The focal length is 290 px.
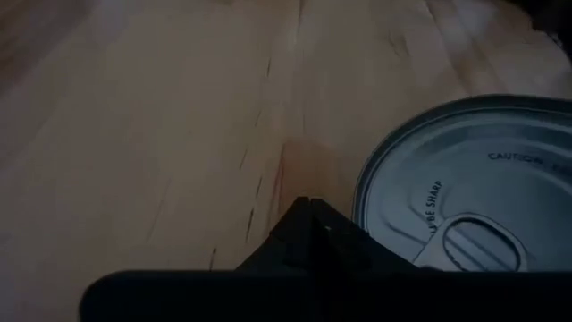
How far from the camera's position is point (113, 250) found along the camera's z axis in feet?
0.311

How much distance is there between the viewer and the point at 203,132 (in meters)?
0.131

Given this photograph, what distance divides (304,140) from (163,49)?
9.2cm

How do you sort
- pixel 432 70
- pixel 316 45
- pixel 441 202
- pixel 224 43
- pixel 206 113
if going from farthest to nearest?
pixel 432 70, pixel 316 45, pixel 224 43, pixel 206 113, pixel 441 202

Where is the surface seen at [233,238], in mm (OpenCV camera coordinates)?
(-20, 28, 107)

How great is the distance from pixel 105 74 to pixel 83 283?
0.313ft

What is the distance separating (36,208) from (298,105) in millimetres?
119

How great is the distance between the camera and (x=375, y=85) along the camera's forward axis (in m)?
0.189

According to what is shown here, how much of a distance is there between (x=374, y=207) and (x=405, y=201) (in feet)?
0.042

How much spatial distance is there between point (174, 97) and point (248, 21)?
0.290ft

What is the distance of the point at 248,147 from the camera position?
0.435ft

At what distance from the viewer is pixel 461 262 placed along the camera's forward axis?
10.6cm

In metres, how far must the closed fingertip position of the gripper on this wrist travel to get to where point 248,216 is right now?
0.026

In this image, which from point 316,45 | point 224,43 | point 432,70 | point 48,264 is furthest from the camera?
point 432,70

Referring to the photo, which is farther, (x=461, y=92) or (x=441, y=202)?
(x=461, y=92)

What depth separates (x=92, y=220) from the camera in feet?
0.323

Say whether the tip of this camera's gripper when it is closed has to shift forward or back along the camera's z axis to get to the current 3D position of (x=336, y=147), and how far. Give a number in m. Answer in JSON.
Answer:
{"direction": "forward", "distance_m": 0.037}

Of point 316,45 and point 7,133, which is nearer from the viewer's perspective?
point 7,133

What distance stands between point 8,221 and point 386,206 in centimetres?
13.3

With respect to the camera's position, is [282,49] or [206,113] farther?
[282,49]

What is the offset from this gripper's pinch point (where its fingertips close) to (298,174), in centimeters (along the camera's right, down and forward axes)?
(-0.6, -1.4, 2.1)

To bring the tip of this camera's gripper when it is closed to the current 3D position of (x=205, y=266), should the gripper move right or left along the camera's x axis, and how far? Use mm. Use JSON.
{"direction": "left", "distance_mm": 38}

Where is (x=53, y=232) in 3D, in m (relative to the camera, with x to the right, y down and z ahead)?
(-0.077, 0.022, 0.093)

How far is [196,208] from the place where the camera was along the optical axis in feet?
0.361

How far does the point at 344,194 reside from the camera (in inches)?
5.13

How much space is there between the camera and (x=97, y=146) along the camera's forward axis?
114 millimetres

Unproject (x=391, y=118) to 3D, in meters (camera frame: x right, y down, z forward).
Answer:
(0.061, -0.027, 0.172)
